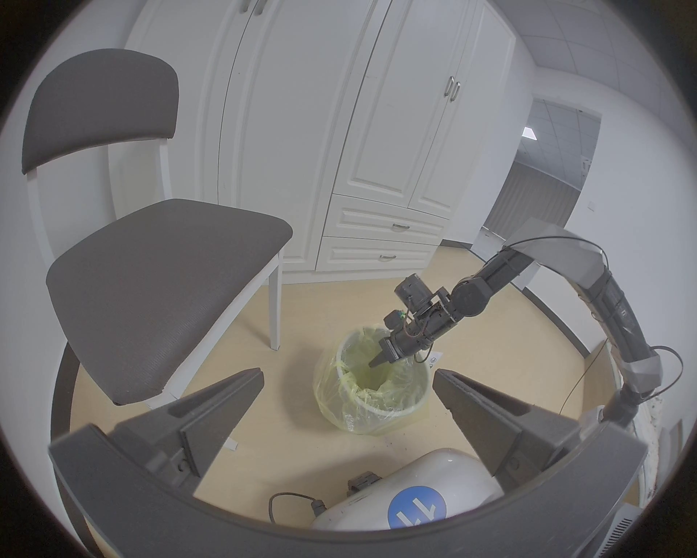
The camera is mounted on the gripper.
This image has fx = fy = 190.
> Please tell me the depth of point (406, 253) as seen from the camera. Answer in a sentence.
Along the camera's viewing axis, point (406, 253) is 1.069 meters out.
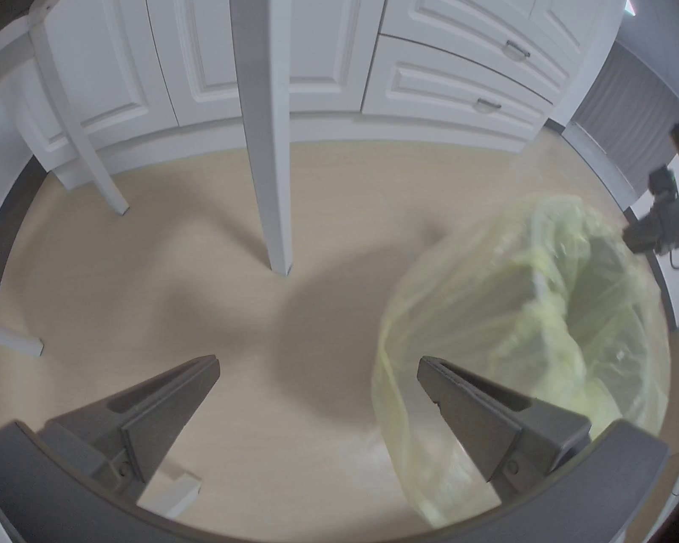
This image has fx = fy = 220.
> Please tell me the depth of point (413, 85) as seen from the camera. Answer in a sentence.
Along the camera's viewing axis, point (413, 85) is 0.391 meters out.
